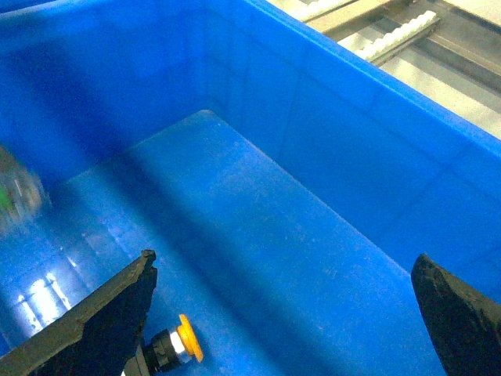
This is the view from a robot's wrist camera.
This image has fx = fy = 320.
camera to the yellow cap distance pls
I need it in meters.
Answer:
0.239
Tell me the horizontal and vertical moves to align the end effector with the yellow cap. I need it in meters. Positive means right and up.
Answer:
-0.062, -0.139
